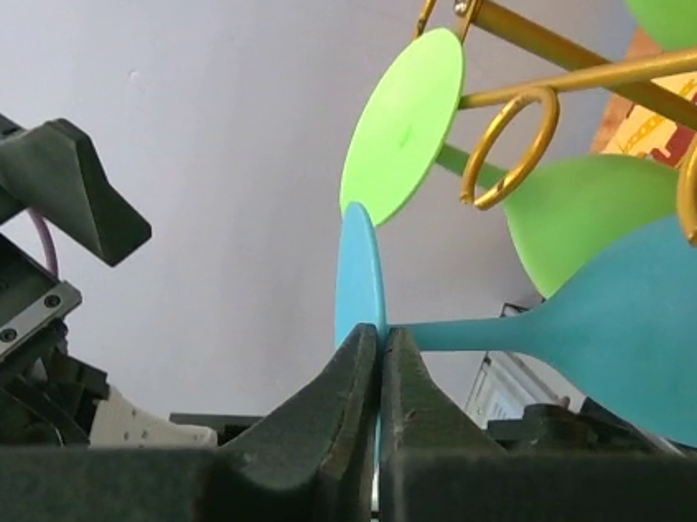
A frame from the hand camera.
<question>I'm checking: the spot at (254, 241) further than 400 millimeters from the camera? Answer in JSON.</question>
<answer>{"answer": true}</answer>
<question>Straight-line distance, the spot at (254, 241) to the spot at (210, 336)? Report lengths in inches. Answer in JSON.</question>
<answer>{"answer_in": 4.7}</answer>
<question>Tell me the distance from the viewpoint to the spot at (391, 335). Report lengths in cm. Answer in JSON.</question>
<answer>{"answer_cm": 13.7}</answer>
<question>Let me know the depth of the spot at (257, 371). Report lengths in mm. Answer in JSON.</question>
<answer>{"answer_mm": 747}</answer>
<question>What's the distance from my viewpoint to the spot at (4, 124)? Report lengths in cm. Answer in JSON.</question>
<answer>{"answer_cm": 28.0}</answer>
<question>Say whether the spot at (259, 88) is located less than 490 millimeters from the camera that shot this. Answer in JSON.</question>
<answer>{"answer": false}</answer>
